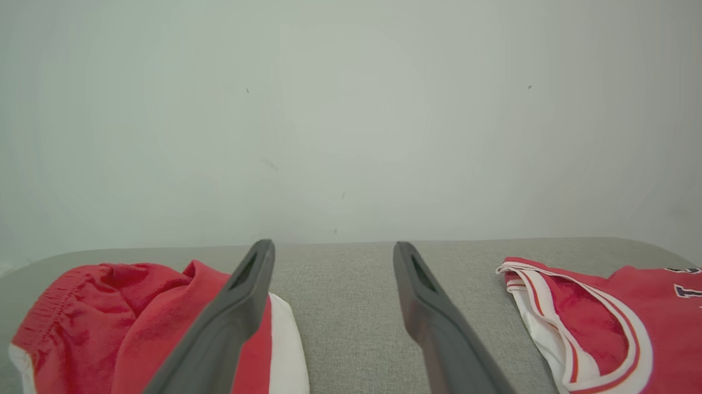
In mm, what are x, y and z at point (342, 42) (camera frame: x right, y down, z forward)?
(-17, -288, 570)

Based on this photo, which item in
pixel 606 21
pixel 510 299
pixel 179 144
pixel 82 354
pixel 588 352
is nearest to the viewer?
pixel 82 354

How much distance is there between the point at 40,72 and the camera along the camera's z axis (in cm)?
64.1

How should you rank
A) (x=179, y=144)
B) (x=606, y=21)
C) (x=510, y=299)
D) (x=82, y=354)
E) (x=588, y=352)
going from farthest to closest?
(x=179, y=144), (x=606, y=21), (x=510, y=299), (x=588, y=352), (x=82, y=354)

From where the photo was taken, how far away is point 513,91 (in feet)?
1.868

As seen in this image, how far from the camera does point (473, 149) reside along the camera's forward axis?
24.30 inches

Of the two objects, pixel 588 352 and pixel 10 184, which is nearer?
pixel 588 352

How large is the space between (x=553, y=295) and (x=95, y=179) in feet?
3.166

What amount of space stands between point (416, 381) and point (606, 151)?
617 millimetres

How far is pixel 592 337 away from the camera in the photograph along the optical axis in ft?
0.737

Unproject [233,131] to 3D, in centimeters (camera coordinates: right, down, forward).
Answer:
(-25.5, -14.2, 65.3)

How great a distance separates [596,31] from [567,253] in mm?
418

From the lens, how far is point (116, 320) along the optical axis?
182mm

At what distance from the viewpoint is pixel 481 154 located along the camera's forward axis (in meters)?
0.618

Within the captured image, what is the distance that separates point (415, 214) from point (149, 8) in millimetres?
688

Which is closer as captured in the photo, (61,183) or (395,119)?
(395,119)

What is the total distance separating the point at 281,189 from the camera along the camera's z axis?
0.692 metres

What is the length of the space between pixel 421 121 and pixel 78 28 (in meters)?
0.741

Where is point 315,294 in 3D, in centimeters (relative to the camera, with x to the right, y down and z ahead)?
(-3.8, 10.4, 31.8)

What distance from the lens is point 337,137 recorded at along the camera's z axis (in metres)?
0.635

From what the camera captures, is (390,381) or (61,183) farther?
(61,183)

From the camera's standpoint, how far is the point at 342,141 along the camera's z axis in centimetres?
63.7

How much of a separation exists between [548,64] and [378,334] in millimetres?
557
